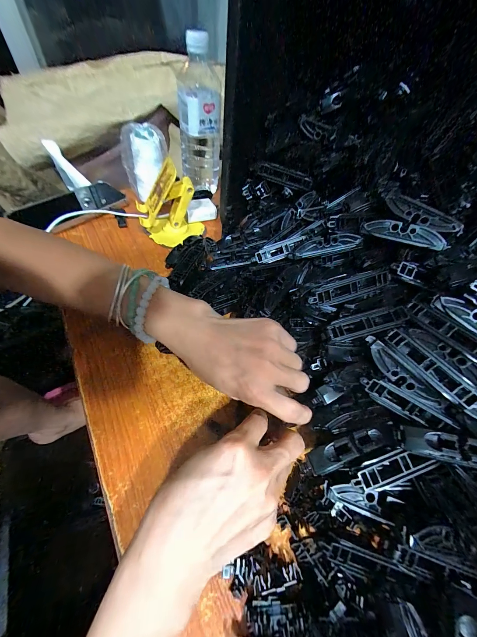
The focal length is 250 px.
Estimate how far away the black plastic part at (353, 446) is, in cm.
19.6
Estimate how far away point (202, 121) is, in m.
0.398
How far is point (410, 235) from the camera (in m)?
0.249
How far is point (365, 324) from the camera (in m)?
0.216
